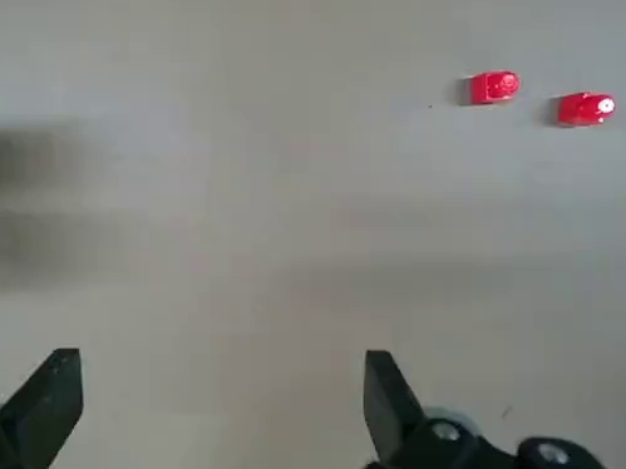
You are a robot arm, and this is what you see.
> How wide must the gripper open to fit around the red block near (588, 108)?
Roughly 38 millimetres.
